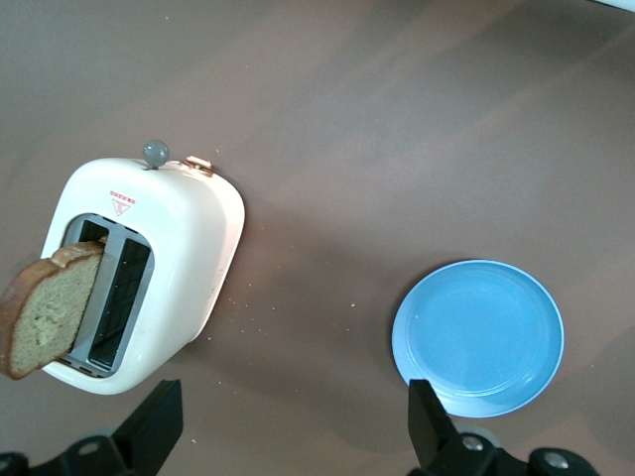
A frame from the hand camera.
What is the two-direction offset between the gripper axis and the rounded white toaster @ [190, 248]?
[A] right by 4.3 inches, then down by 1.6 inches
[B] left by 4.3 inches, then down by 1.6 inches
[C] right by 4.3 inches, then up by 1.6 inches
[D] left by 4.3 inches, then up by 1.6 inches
D
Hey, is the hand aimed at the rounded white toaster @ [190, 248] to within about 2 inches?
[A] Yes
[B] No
B
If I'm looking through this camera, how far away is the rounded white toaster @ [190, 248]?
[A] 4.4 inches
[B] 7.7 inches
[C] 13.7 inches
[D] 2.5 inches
C
